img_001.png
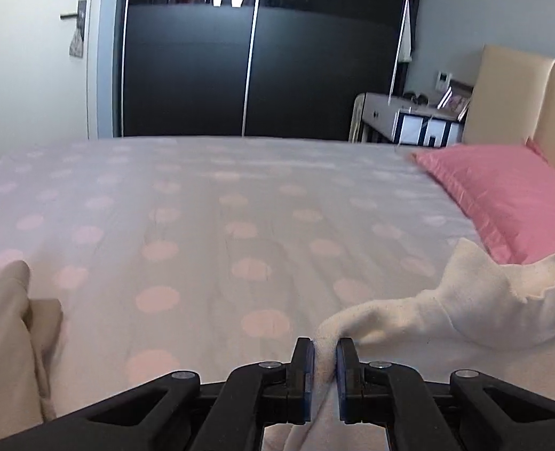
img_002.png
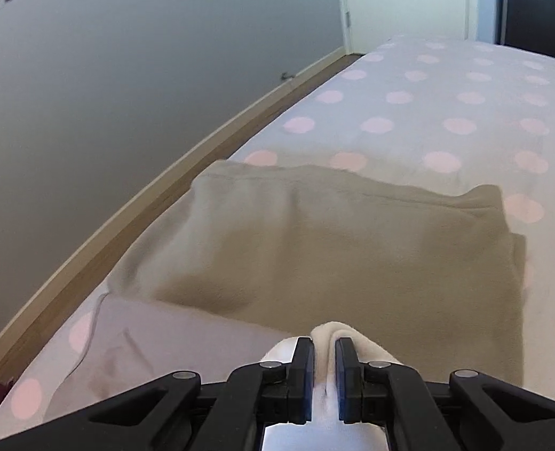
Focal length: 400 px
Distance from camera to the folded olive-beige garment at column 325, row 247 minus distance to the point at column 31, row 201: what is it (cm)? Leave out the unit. -77
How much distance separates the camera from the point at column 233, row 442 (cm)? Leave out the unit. 6
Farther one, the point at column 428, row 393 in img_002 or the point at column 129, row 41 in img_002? point at column 129, row 41 in img_002
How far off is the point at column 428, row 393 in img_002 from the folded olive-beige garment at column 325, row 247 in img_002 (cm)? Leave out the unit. 40
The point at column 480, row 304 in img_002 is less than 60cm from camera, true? yes
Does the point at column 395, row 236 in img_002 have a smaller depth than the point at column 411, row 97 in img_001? yes
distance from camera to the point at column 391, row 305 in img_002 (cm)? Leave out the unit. 41
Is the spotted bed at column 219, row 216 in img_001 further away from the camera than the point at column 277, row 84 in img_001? no
